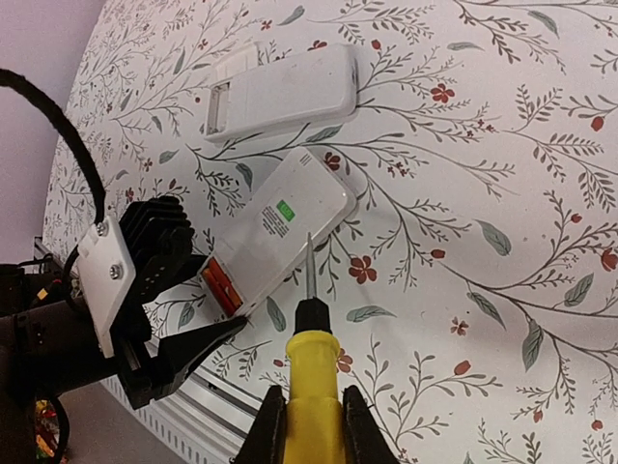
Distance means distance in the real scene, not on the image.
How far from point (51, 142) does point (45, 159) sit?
0.04 meters

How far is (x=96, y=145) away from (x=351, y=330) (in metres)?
0.43

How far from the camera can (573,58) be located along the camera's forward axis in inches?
5.59

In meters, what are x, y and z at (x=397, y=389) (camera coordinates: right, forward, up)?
(0.055, 0.187, -0.100)

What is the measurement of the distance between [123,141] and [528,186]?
0.41 meters

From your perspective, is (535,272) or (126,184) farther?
(126,184)

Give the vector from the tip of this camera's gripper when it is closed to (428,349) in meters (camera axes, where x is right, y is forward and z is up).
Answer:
(0.069, 0.087, -0.019)

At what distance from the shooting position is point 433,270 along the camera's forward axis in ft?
0.60

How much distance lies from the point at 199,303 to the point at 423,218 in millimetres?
195

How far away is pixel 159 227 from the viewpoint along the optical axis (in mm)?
131

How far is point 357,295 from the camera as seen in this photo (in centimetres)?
20.4

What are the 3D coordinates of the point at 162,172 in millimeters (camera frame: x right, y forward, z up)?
(-148, 306, 58)

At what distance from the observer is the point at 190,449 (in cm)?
27.0

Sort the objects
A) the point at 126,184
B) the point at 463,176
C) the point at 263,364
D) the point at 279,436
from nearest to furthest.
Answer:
the point at 279,436 < the point at 463,176 < the point at 263,364 < the point at 126,184

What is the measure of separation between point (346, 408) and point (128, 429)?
1.331 feet

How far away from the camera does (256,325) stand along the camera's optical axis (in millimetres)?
239

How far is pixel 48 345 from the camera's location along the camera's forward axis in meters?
0.14

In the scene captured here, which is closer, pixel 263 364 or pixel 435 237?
pixel 435 237

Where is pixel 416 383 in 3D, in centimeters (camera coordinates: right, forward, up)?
(6.5, 18.2, -9.4)

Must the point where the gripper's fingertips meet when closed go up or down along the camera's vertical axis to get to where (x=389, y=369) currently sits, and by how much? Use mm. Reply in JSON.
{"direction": "down", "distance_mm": 35}

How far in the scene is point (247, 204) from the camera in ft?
0.75

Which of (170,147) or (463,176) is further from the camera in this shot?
(170,147)

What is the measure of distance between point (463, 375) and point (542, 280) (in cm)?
7.1

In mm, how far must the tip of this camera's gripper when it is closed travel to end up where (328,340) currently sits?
20

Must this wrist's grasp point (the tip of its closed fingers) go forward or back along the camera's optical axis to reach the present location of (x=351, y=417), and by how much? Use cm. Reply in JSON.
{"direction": "back", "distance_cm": 2.1}

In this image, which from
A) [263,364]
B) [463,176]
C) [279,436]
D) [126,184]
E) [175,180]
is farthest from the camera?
[126,184]

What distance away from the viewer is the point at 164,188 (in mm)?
302
